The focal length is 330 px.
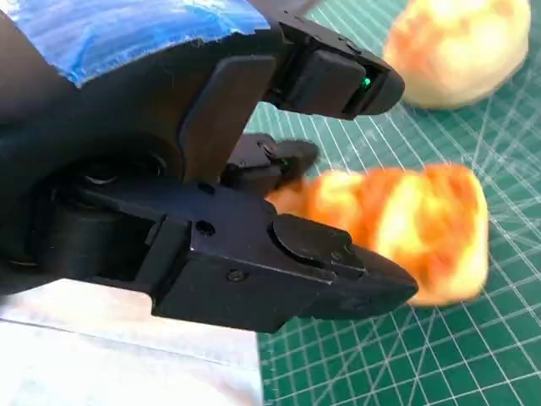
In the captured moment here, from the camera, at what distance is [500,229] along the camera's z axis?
0.454 ft

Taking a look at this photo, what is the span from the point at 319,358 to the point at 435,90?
0.15m

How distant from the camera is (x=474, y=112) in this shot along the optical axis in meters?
0.18

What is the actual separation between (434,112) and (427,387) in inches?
5.79

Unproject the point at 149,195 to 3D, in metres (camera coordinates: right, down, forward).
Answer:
(-0.023, -0.002, 0.064)

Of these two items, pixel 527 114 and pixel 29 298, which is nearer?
pixel 527 114

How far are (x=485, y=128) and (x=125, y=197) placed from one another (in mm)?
177

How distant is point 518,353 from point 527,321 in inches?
0.47

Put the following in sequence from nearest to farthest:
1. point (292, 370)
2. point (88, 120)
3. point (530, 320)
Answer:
1. point (88, 120)
2. point (530, 320)
3. point (292, 370)

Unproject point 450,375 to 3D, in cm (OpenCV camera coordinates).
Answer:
(6.9, 6.4, 12.4)

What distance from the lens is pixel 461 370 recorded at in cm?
12.3

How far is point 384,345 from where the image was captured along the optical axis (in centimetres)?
14.3

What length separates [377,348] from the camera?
144mm

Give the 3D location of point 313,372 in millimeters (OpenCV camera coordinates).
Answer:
(21, 79, 156)

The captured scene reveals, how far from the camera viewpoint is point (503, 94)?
0.563 feet

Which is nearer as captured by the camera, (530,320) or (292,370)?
(530,320)

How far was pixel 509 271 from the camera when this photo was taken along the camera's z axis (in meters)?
0.13

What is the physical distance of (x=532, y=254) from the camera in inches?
5.01

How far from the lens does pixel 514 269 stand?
0.421 ft

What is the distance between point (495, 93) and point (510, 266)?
0.10 metres

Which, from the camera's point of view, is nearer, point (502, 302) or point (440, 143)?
point (502, 302)

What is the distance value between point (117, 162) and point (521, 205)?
15.5 centimetres

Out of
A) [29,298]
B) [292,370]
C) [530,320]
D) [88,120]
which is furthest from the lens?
[29,298]
